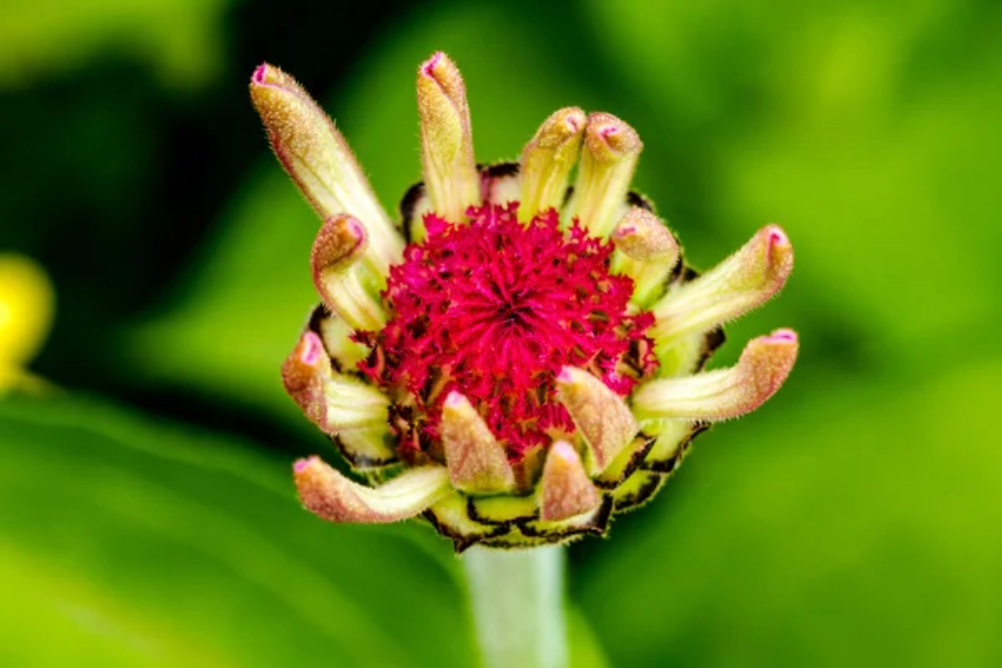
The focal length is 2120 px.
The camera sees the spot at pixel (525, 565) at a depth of ten centimetres.
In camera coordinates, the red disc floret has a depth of nine centimetres.
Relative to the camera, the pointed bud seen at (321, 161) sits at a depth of nine centimetres.
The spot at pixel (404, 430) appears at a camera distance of nine centimetres.
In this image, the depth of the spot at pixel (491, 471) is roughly nine centimetres.
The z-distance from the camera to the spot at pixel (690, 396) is nine centimetres.
